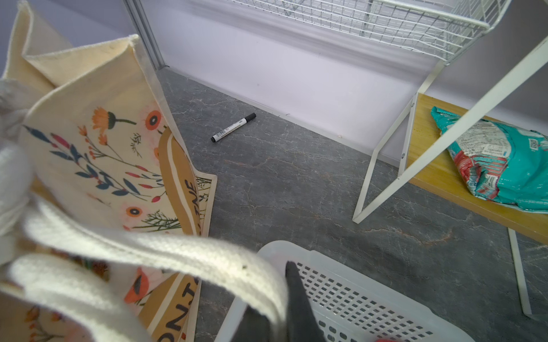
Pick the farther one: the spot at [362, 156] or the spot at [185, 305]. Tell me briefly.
I'd go with the spot at [362, 156].
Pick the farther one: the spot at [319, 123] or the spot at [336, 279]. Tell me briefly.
I'd go with the spot at [319, 123].
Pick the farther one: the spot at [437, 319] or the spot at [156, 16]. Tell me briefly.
I'd go with the spot at [156, 16].
